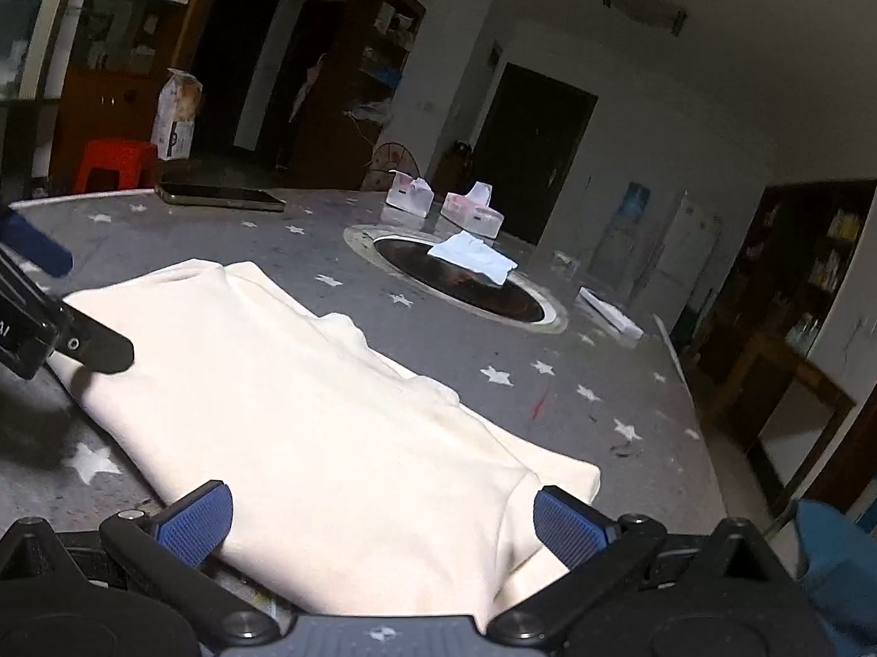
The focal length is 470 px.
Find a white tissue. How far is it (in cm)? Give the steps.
Position in the image: (464, 251)
Edge pixels: (442, 241), (510, 270)
Span in the image = √((510 - 442)² + (270 - 241)²) = 74 px
Real span ≈ 11.5 cm
Distance = focal length · real span / span in the image = 470 · 11.5 / 74 = 73.0 cm
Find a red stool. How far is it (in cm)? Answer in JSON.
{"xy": [132, 160], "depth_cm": 162.5}
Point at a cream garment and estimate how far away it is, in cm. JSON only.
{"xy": [376, 497], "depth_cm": 17.0}
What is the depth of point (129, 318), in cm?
20.5
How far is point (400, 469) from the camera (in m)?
0.188
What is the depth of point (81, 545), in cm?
7.7
